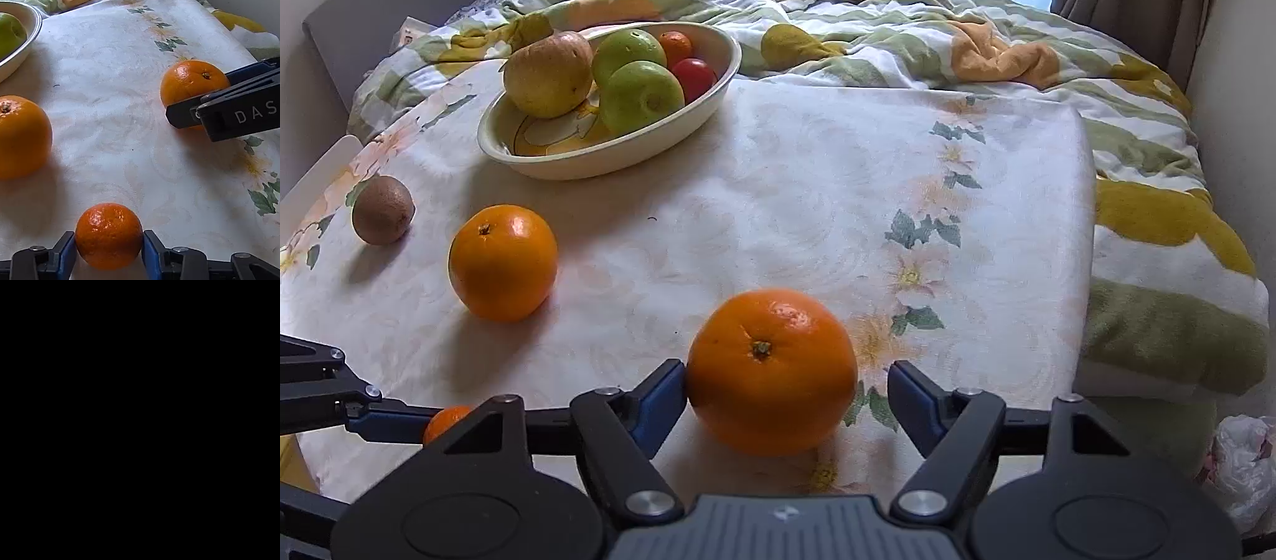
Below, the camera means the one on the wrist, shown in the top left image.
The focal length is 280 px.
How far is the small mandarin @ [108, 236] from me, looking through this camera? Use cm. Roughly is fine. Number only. 13
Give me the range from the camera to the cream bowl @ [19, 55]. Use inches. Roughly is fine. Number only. 9
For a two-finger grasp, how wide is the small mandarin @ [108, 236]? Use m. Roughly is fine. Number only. 0.03
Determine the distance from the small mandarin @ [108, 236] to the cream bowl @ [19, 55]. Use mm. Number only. 176
